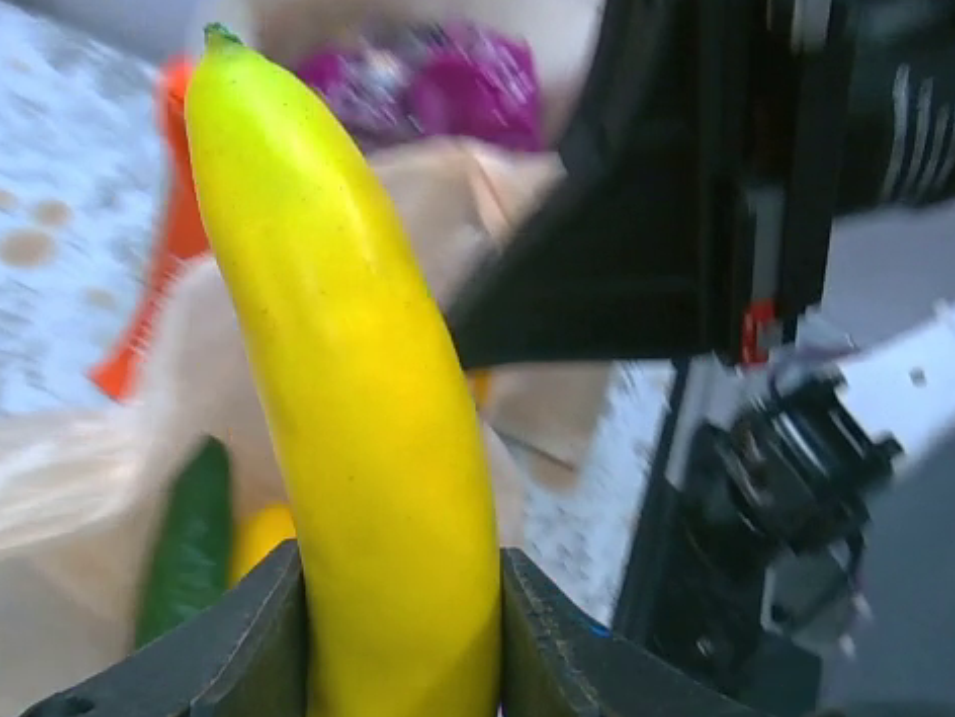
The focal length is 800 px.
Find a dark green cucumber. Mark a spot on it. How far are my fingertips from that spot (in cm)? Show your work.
Where the fingertips would meet: pixel (403, 563), depth ≈ 14.9 cm
Dark green cucumber: pixel (187, 580), depth ≈ 36.9 cm
Forward = object depth - fingertip depth = 36.9 - 14.9 = 22.0 cm
Right of the fingertips ≈ -10.3 cm
Down from the fingertips ≈ 3.5 cm
Distance = √(forward² + right² + down²) = √(22.0² + (-10.3)² + 3.5²) = 24.5 cm
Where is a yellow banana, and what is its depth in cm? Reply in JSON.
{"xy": [375, 430], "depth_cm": 11.1}
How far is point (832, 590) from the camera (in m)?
0.54
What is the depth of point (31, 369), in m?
0.51
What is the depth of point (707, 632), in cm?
50.2
